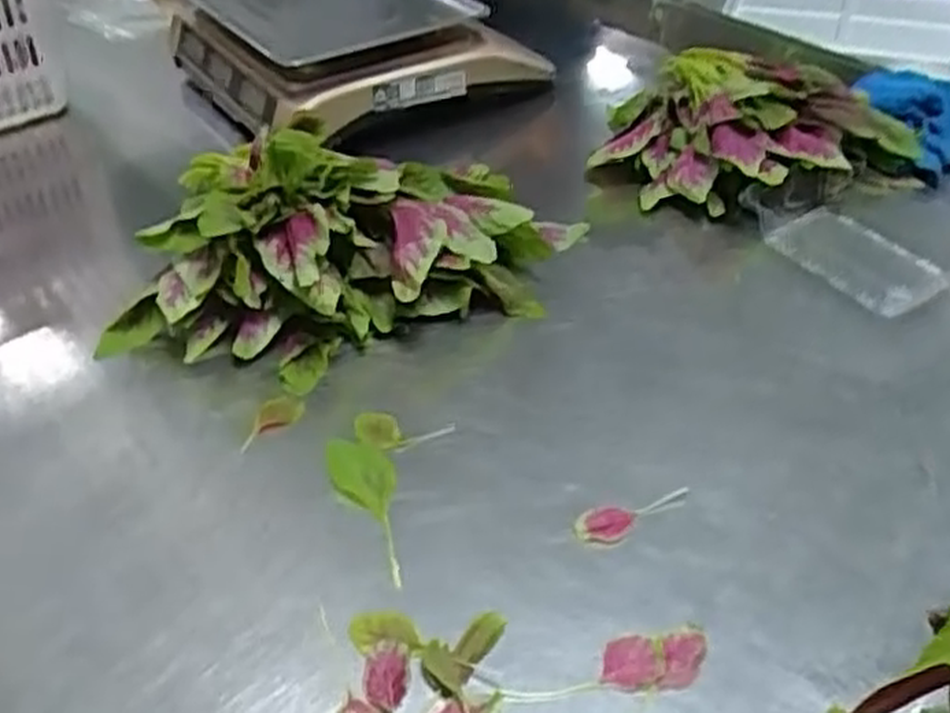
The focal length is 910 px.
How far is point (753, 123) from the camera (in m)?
0.866
